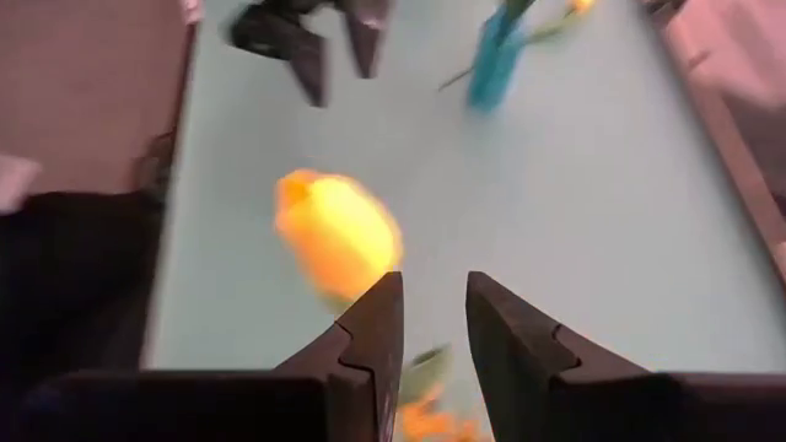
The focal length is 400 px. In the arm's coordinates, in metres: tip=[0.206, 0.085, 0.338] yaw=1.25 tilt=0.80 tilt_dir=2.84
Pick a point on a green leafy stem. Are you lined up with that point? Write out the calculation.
Green leafy stem: at (424, 367)
Spot straight below the gripper: (416, 379)
Offset right in the picture ≈ 0.009 m
Offset up in the picture ≈ 0.012 m
Picture right, in the arm's axes = (cos(yaw), sin(yaw)) = (cos(1.25), sin(1.25)) = (0.315, 0.949)
Picture up, in the arm's axes = (-sin(yaw), cos(yaw)) = (-0.949, 0.315)
Move = offset right × picture right + offset up × picture up = 0.009 × (0.315, 0.949) + 0.012 × (-0.949, 0.315) = (-0.009, 0.012) m
Target = tip + move = (0.206, 0.085) + (-0.009, 0.012) = (0.197, 0.097) m
Length of the move = √((-0.009)² + 0.012²) = 0.015 m
Lined up (within 0.02 m)? 0.015 < 0.02, so yes
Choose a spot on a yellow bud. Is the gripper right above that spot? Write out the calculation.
Yellow bud: at (338, 233)
Spot straight below the gripper: (416, 379)
Offset right in the picture ≈ -0.030 m
Offset up in the picture ≈ 0.020 m
Picture right, in the arm's axes = (cos(yaw), sin(yaw)) = (cos(1.25), sin(1.25)) = (0.315, 0.949)
Picture up, in the arm's axes = (-sin(yaw), cos(yaw)) = (-0.949, 0.315)
Move = offset right × picture right + offset up × picture up = -0.030 × (0.315, 0.949) + 0.020 × (-0.949, 0.315) = (-0.028, -0.022) m
Target = tip + move = (0.206, 0.085) + (-0.028, -0.022) = (0.178, 0.063) m
Length of the move = √((-0.028)² + (-0.022)²) = 0.036 m
Lined up (within 0.02 m)? 0.036 ≥ 0.02, so no
